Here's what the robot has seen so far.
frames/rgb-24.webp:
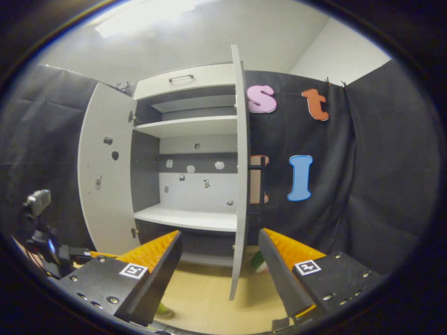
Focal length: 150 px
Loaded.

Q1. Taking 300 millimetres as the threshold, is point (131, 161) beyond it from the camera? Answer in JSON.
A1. {"value": true}

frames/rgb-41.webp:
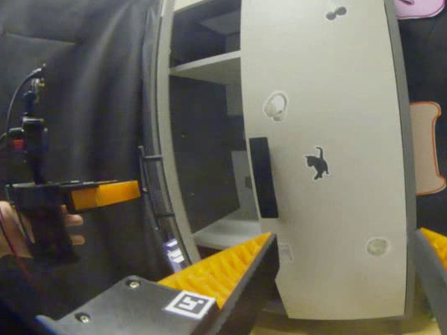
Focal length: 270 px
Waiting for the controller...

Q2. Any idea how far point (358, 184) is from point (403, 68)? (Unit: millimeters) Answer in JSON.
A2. {"value_mm": 211}

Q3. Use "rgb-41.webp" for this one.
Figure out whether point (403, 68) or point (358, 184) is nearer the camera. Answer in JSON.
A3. {"value": "point (403, 68)"}

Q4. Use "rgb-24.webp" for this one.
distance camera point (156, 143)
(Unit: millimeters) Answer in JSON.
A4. {"value_mm": 754}

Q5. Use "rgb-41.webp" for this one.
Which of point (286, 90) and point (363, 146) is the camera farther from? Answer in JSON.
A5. {"value": "point (286, 90)"}

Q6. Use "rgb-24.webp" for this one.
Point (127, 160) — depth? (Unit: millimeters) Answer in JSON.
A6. {"value_mm": 528}

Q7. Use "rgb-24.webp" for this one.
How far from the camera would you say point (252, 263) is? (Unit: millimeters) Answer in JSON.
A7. {"value_mm": 604}

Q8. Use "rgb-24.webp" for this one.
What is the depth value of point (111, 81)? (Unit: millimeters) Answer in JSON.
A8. {"value_mm": 896}

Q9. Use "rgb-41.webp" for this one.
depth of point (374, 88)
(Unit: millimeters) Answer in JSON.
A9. {"value_mm": 319}

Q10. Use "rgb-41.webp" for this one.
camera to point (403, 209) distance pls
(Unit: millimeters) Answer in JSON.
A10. {"value_mm": 327}

